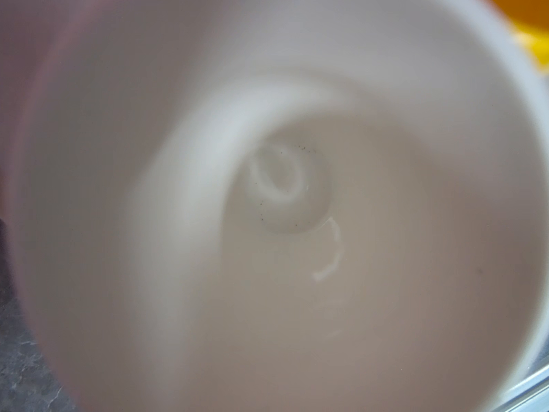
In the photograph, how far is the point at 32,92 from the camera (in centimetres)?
12.6

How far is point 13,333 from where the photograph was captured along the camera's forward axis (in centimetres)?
16.4

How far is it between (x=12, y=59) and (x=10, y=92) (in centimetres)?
1.5

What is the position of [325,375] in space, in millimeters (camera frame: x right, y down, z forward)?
(16, 48, 70)

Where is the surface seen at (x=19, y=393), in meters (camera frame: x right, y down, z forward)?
(-0.181, 0.125, 0.176)

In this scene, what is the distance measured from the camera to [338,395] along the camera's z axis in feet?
0.202

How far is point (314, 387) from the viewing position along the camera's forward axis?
7.1cm

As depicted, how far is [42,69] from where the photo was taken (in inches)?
4.87

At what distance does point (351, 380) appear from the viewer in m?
0.066

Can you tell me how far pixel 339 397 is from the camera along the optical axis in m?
0.061

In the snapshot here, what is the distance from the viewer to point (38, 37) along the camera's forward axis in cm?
12.0

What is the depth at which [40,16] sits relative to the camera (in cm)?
11.8

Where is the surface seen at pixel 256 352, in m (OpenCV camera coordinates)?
(-0.006, 0.045, 0.078)
